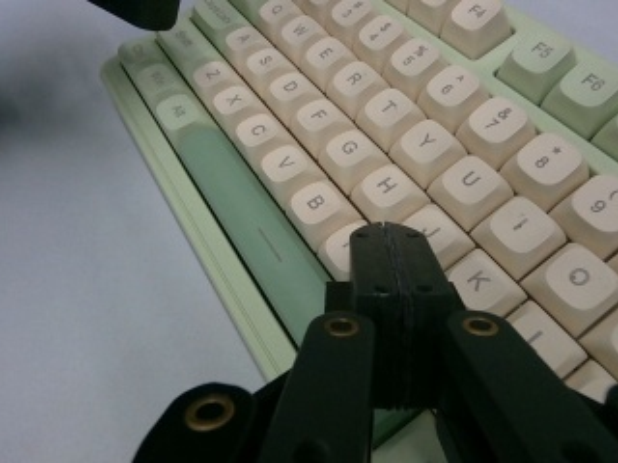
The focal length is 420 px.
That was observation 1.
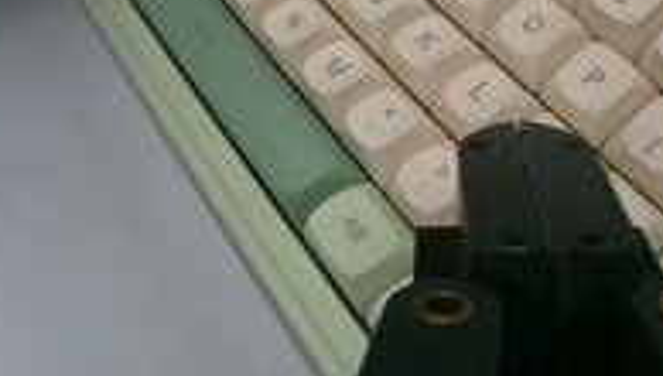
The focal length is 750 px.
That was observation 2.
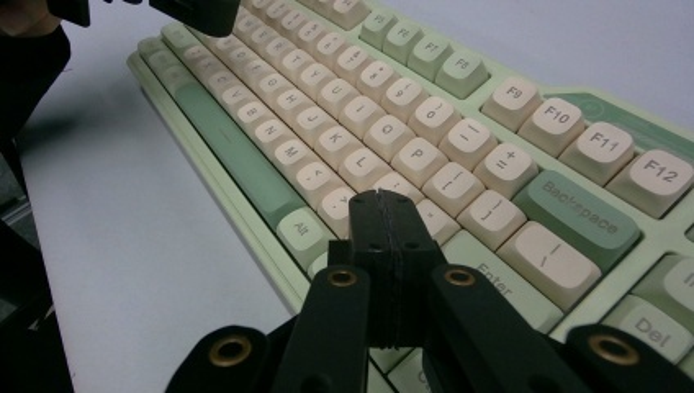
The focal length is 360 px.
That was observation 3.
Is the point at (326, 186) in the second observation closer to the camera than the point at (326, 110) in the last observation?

Yes

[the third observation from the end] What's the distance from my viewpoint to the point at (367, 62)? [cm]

15.1 cm

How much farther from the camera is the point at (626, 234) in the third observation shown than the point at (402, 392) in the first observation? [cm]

3.9 cm

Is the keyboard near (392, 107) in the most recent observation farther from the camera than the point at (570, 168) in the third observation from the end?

Yes

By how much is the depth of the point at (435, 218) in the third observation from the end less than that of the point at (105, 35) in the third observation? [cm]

20.6 cm

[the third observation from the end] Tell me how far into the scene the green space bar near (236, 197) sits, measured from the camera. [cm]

13.5 cm

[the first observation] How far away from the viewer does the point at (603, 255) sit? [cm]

9.8 cm

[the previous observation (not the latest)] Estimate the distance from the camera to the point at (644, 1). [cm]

14.2 cm

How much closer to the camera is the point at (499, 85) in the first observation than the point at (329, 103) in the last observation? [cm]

4.3 cm

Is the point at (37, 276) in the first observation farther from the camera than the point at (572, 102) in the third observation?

Yes

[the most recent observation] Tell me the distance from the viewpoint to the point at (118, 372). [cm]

15.3 cm

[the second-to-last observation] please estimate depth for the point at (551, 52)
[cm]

14.8 cm

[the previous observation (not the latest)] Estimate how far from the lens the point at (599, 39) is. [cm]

14.9 cm

